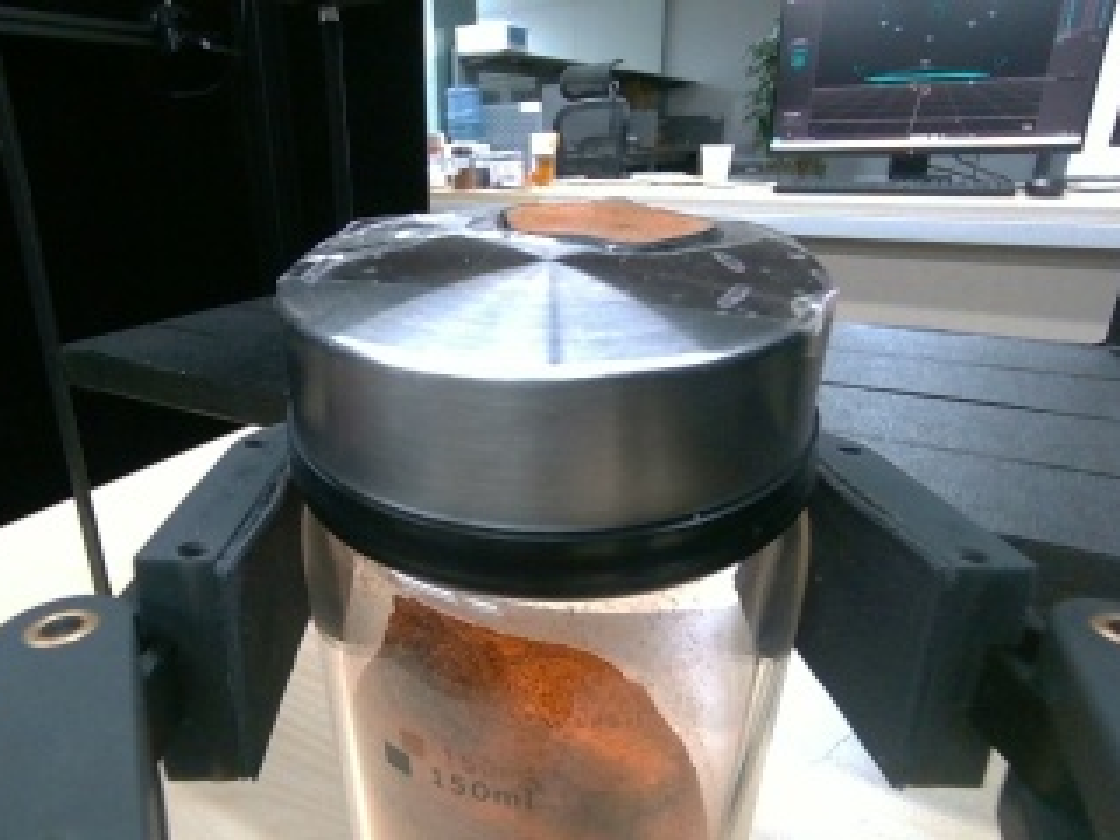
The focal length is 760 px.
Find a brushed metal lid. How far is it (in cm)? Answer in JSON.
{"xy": [558, 383], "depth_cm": 6.1}
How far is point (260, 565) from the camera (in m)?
0.077
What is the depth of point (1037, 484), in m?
0.159
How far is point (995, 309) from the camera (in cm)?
122.2
